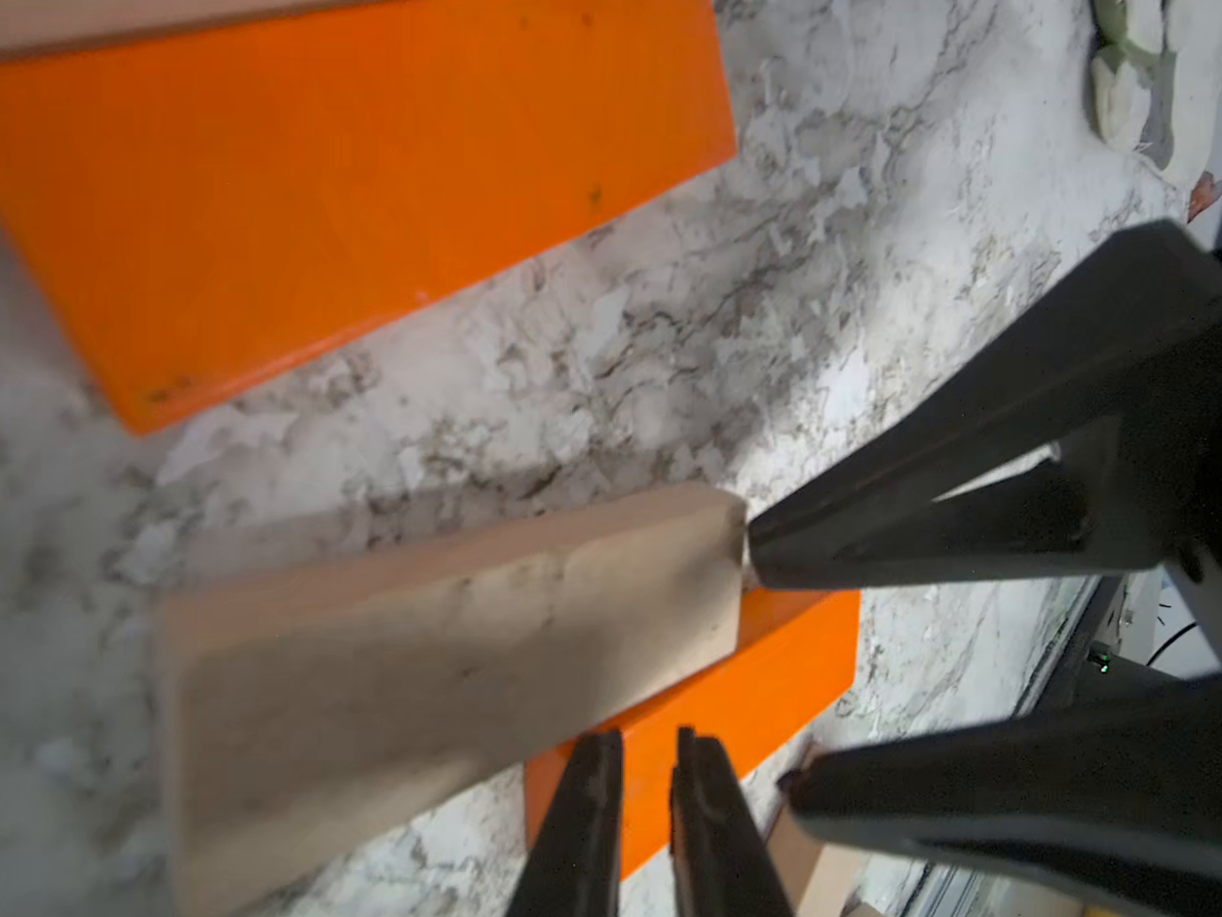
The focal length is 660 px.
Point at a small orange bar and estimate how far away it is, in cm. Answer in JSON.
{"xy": [247, 189], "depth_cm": 6.0}
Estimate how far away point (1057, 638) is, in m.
0.377
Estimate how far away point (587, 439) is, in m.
0.112
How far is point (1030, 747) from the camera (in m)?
0.079
